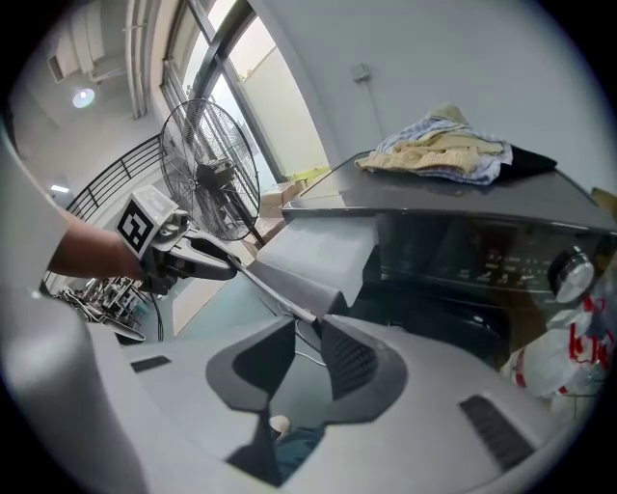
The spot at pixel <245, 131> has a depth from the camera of 4.8 ft.
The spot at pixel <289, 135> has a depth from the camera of 4.0 ft.
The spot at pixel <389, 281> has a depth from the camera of 0.7 ft.
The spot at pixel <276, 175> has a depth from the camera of 5.5 ft.
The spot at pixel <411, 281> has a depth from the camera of 0.6 ft.
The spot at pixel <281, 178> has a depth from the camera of 5.5 ft.
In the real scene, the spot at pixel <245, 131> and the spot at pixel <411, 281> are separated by 7.0 ft, point to point.
